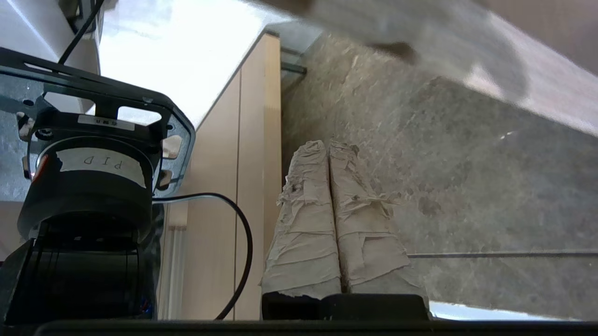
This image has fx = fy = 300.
Prompt: Find the distance between pixel 287,61 and the camera.
A) 50.7 centimetres
B) 82.9 centimetres
Response: B

Prompt: Find the distance between pixel 114,57 and the camera.
A) 135.2 centimetres
B) 52.4 centimetres
C) 217.2 centimetres
D) 84.2 centimetres
Response: D

Prompt: Find the distance between pixel 485,100 and the camera.
A) 36.2 centimetres
B) 62.3 centimetres
Response: A

